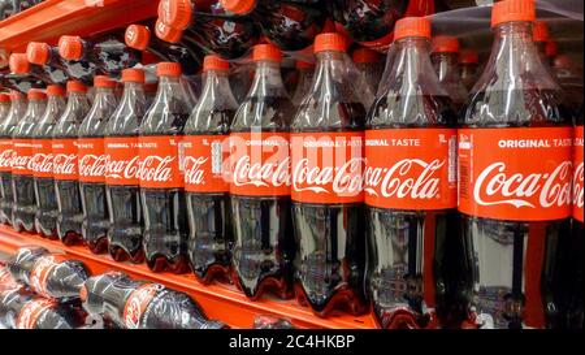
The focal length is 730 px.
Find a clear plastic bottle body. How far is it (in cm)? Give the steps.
Position in the image: (503, 238)
Edge pixels: (508, 327), (516, 22)
Size in pixels = sqrt((516 - 508)**2 + (327 - 22)**2) = 305 px
Real size ~ 23.1 cm
Depth = focal length * real size / size in pixels = 730 * 23.1 / 305 = 55.3 cm
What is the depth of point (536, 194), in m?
0.528
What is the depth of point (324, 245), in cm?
66.4
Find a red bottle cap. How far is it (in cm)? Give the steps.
Position in the image: (412, 27)
Edge pixels: (394, 30), (429, 25)
Size in pixels = sqrt((429 - 394)**2 + (30 - 25)**2) = 35 px
Real size ~ 2.9 cm
Depth = focal length * real size / size in pixels = 730 * 2.9 / 35 = 60.5 cm
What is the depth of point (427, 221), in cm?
58.9
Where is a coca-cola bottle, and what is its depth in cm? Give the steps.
Position in the image: (411, 184)
Edge pixels: (406, 327), (414, 17)
Size in pixels = sqrt((414 - 406)**2 + (327 - 17)**2) = 310 px
Real size ~ 25.4 cm
Depth = focal length * real size / size in pixels = 730 * 25.4 / 310 = 59.8 cm
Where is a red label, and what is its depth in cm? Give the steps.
Position in the image: (515, 173)
Edge pixels: (459, 172), (571, 174)
Size in pixels = sqrt((571 - 459)**2 + (174 - 172)**2) = 112 px
Real size ~ 8.2 cm
Depth = focal length * real size / size in pixels = 730 * 8.2 / 112 = 53.4 cm
